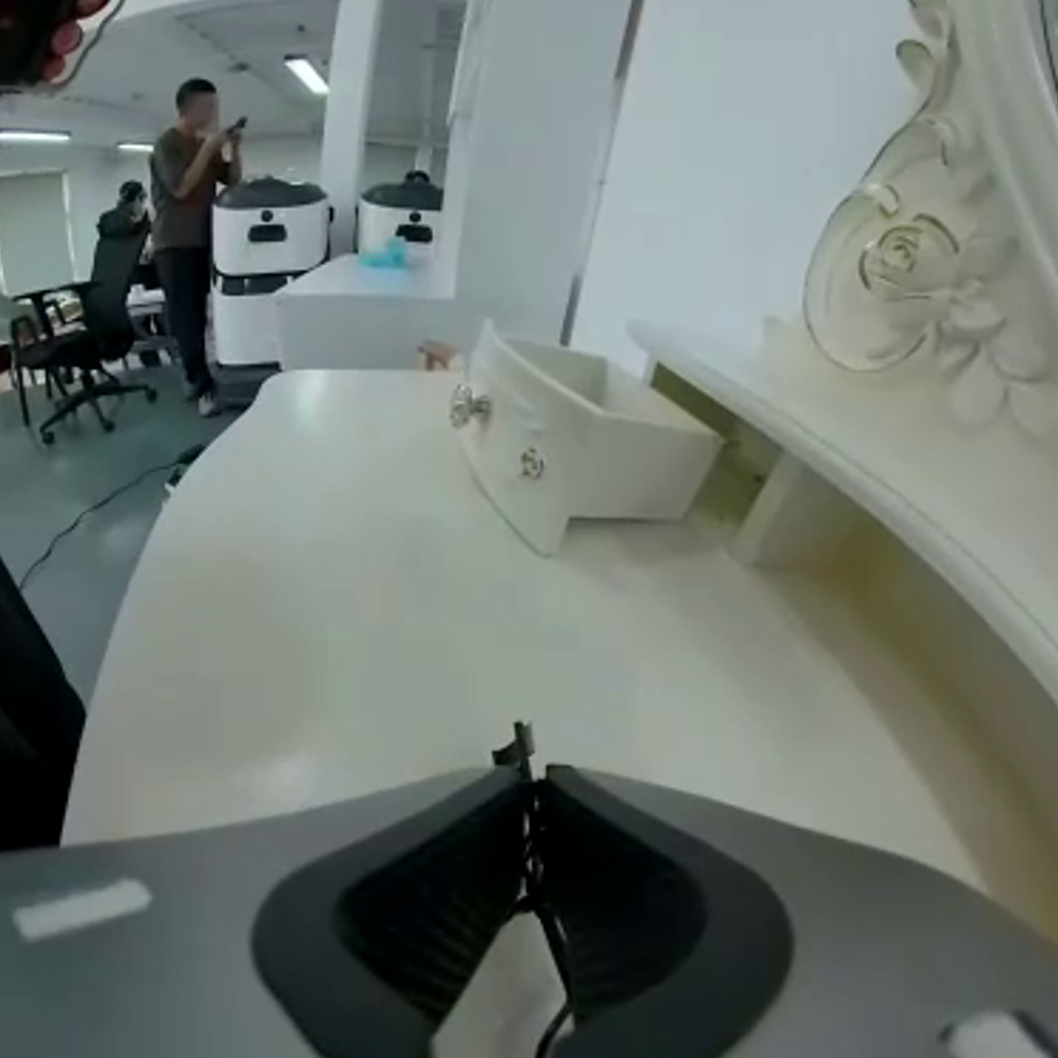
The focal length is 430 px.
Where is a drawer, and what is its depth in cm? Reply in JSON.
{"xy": [587, 445], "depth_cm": 18.7}
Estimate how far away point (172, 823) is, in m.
0.106
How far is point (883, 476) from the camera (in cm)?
15.4
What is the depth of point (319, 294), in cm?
73.9
